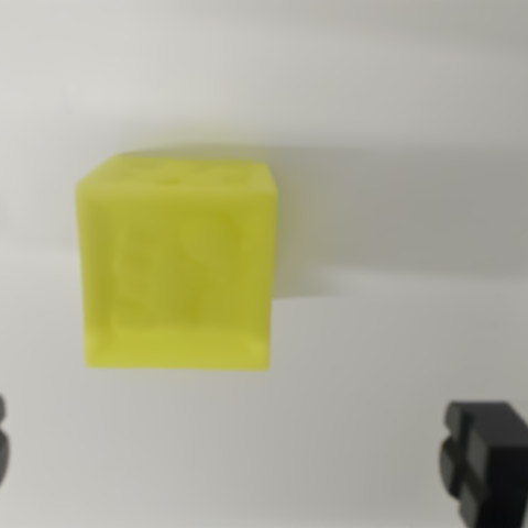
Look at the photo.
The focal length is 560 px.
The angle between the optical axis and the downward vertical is 17 degrees.
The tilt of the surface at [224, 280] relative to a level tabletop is 3 degrees.
